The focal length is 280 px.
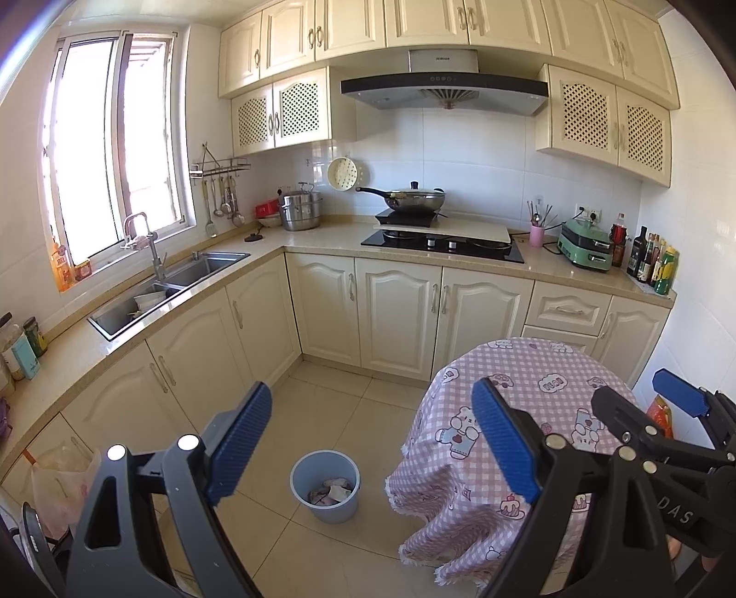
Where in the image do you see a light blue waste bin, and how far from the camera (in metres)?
(325, 488), 0.972 metres

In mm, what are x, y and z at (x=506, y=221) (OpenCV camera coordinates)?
(764, -472, 1400)

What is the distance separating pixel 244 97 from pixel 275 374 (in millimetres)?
1706

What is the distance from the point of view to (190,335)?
2.992 feet

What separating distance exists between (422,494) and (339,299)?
103.8cm

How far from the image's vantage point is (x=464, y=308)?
1187 mm

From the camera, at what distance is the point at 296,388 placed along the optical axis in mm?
1572

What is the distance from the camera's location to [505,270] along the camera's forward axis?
1.028 m

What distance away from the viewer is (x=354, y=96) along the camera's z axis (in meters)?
1.029

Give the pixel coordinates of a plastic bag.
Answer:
(60, 483)

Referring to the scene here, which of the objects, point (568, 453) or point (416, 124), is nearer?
point (568, 453)

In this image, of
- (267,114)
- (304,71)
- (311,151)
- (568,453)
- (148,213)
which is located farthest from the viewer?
(311,151)

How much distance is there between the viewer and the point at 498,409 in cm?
9.6

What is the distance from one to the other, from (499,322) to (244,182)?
1.744 metres

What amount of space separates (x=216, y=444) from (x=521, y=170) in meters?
1.639

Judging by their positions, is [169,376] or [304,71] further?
[304,71]

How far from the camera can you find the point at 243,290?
3.831 ft

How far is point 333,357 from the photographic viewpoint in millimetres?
1655

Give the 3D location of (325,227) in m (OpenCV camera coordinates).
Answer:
(-0.273, -0.477, 1.658)
